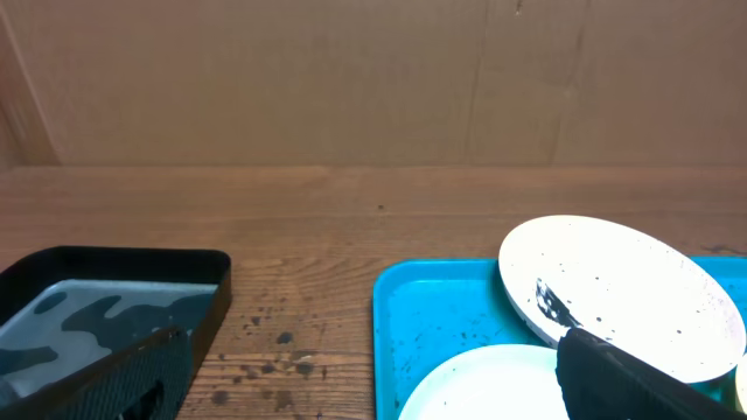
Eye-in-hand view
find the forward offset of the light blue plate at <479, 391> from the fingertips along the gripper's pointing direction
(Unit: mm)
106 millimetres.

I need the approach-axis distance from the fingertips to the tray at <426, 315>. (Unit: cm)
18.6 centimetres.

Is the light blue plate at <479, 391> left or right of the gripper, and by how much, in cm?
Right 7.2 centimetres.

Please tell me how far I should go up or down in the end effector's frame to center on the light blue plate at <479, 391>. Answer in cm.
Down 15.1 centimetres.

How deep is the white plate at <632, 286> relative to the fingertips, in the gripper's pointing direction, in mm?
213 millimetres.

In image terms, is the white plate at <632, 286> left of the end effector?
No.

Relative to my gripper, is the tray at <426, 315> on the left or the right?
Right.

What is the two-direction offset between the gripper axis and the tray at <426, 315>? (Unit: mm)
Right 46 millimetres, then down 155 millimetres.

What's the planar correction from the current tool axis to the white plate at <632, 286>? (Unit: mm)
Right 240 millimetres, then down 144 millimetres.

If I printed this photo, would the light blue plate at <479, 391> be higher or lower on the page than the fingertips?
Lower.

